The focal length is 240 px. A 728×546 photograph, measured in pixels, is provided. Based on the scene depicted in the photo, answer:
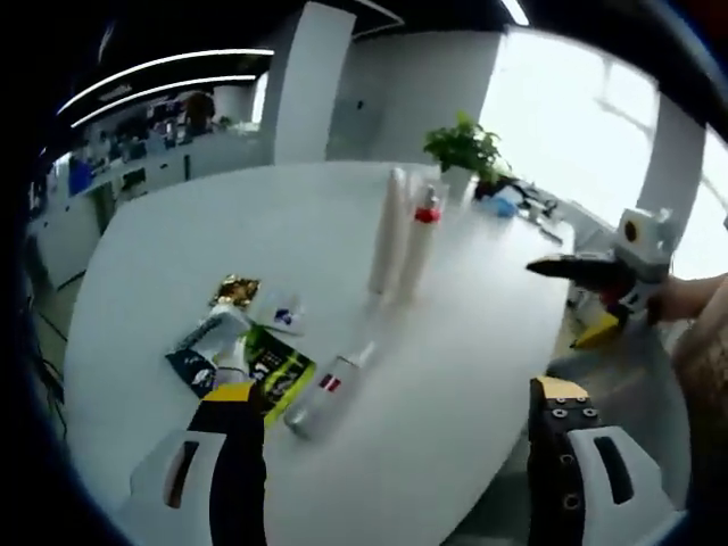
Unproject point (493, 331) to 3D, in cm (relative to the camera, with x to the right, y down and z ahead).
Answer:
(15.6, 7.5, 32.3)

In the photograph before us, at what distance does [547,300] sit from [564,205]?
1.76 metres

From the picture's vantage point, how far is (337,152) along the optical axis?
9.890 feet

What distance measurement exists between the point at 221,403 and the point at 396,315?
10.12 inches

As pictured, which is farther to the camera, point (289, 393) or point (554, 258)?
point (554, 258)

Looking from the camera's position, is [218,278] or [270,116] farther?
[270,116]

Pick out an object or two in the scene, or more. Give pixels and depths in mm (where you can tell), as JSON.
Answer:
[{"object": "slim clear bottle", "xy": [330, 388]}, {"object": "dark sachet", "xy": [193, 364], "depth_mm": 184}, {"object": "green pack", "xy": [280, 367], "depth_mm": 218}]

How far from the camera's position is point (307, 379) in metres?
0.22

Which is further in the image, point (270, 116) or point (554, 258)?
point (270, 116)

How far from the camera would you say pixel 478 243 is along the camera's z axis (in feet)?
1.89

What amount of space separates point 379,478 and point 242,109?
5258 mm

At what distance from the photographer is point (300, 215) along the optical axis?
20.18 inches

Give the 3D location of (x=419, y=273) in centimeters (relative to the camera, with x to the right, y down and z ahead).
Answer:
(4.5, -0.9, 33.1)

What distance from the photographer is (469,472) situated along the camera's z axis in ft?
0.52

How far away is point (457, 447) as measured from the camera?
0.18 metres

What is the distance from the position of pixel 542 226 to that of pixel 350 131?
9.137ft

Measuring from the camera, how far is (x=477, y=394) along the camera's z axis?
23.5 cm

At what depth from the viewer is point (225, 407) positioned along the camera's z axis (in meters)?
0.07
